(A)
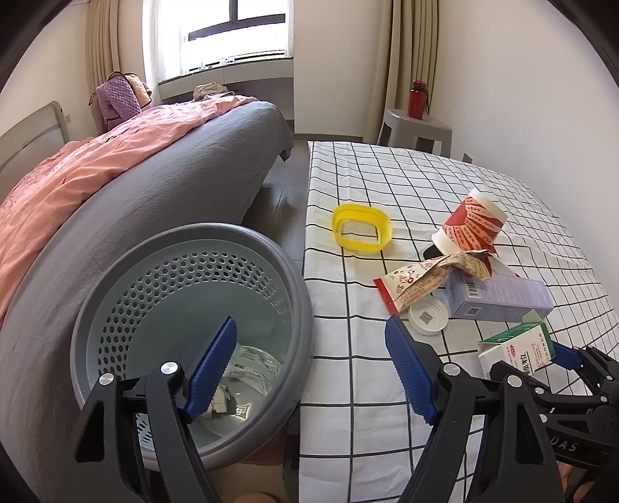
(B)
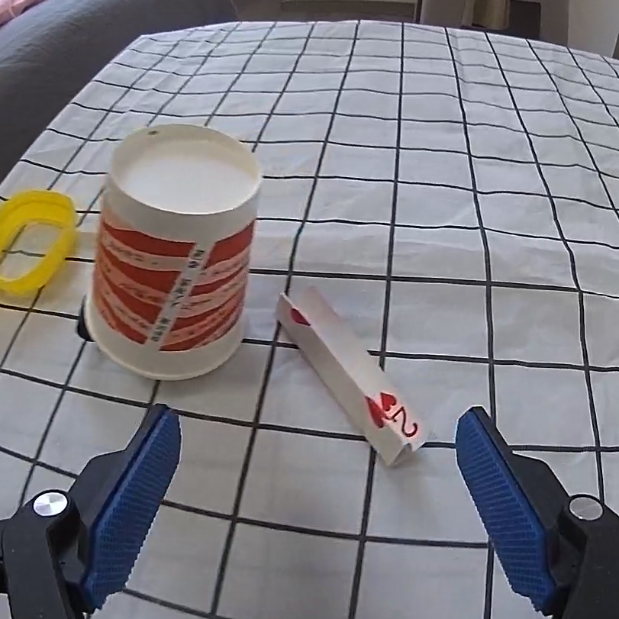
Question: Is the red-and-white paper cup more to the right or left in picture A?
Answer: right

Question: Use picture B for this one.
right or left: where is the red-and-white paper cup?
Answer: left

